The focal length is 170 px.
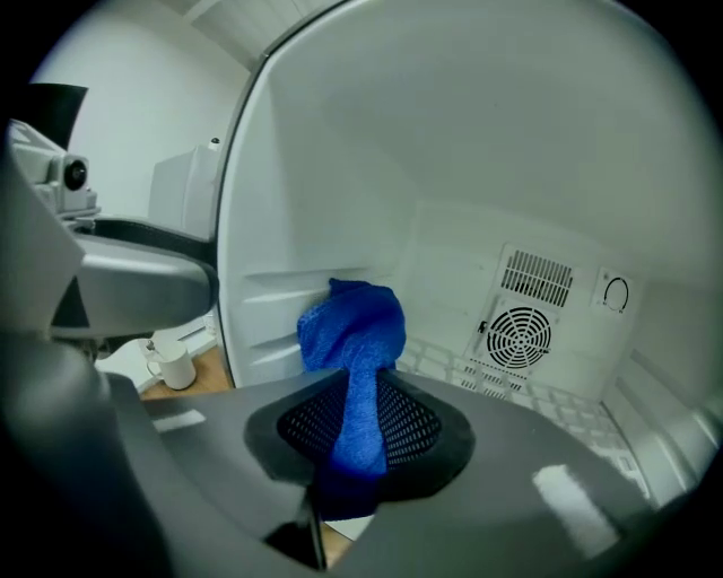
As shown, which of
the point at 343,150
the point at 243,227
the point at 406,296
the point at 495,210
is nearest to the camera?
the point at 243,227

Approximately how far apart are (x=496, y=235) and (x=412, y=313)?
146 millimetres

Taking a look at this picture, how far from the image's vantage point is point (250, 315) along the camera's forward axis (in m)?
0.077

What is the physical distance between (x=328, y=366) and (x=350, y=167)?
132 mm

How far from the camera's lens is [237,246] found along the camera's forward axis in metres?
0.064

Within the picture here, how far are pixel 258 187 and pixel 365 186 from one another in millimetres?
79

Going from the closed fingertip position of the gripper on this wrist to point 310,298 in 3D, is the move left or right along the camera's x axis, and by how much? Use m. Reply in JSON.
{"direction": "left", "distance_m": 0.029}

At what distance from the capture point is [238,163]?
5.2 cm

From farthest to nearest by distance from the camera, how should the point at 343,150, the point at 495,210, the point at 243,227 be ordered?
1. the point at 495,210
2. the point at 343,150
3. the point at 243,227

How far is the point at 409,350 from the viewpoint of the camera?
9.54 inches

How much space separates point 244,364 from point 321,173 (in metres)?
0.116

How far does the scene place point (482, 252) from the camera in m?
0.178

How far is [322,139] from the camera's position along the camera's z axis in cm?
7.5

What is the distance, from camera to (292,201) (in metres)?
0.076

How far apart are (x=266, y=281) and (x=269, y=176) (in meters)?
0.050

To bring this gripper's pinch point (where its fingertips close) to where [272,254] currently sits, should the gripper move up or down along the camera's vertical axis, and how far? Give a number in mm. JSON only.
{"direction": "up", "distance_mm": 68}

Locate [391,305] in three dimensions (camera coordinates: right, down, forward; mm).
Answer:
(20, 15, 122)

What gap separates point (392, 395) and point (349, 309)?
0.194 ft

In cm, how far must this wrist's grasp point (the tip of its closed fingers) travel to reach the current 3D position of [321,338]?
2.8

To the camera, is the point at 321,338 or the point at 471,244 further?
the point at 471,244

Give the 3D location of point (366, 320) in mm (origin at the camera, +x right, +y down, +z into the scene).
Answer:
(1, 24, 113)

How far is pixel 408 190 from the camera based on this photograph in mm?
171

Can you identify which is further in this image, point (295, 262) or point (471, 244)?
point (471, 244)

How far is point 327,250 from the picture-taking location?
0.108 meters

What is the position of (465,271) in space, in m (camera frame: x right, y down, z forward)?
(0.124, -0.017, 0.190)

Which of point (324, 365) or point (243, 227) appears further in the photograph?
point (324, 365)

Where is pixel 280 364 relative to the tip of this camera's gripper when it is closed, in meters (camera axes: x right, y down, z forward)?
(-0.049, 0.000, -0.005)
